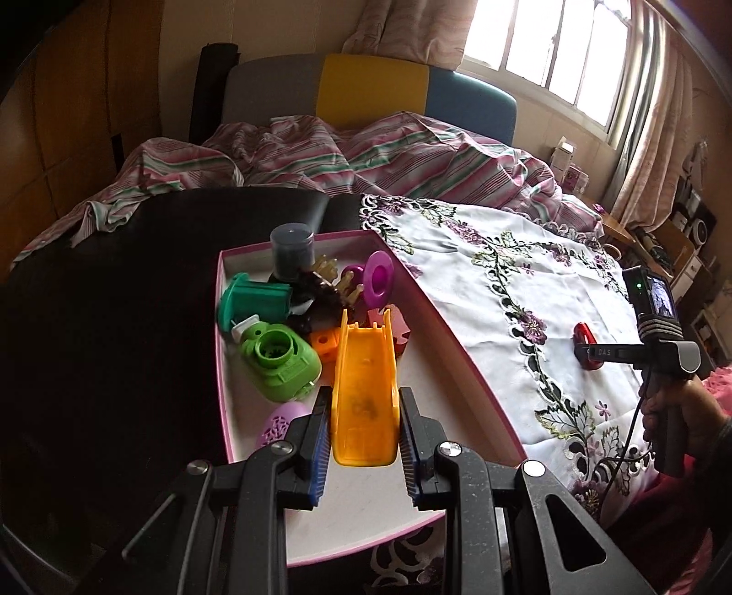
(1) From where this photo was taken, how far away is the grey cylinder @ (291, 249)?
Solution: 24.7 centimetres
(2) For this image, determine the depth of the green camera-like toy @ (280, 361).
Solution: 18.7 centimetres
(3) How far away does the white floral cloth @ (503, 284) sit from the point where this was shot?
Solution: 37.0 centimetres
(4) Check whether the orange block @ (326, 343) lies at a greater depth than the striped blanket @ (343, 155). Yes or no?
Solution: no
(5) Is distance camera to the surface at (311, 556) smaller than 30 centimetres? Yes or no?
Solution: yes
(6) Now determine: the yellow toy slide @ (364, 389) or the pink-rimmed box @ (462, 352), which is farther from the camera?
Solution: the pink-rimmed box
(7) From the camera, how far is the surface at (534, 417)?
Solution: 22.6 centimetres
